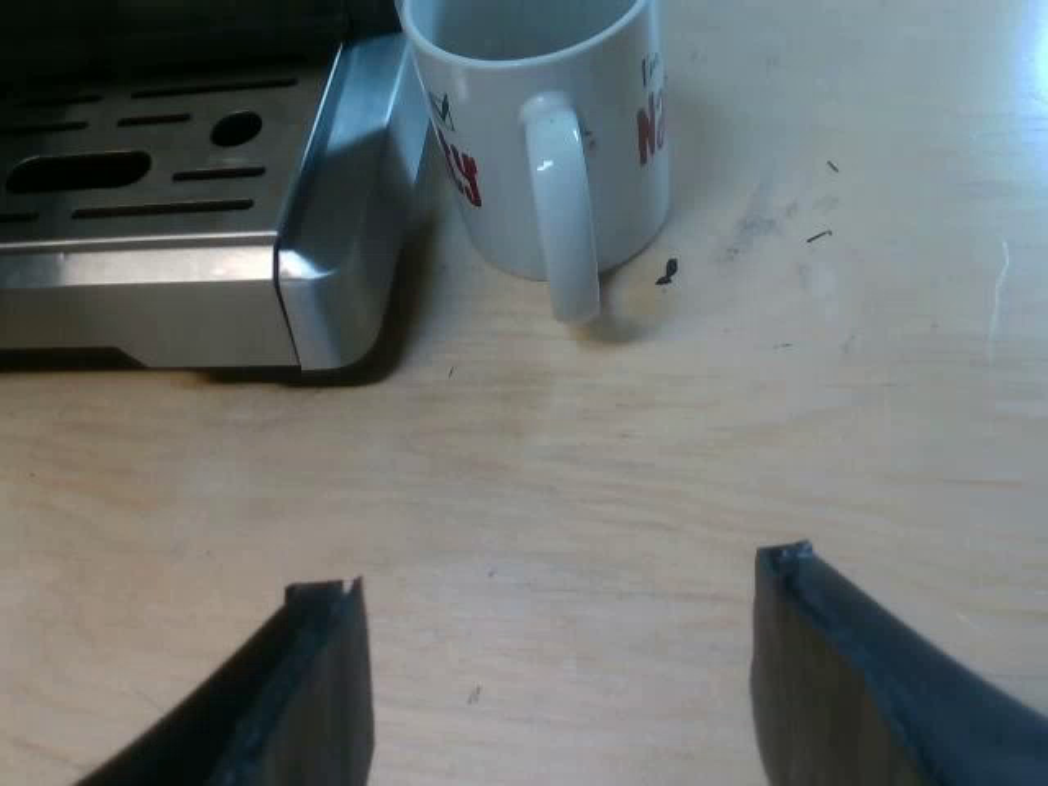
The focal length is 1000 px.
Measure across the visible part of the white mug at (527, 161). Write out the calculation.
Actual size ~ 7.8 cm
Edge pixels: (446, 161), (668, 161)
Apparent size = 668 - 446 = 222 px
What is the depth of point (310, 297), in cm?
31.7
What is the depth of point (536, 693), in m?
0.278
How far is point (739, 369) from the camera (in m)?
0.332
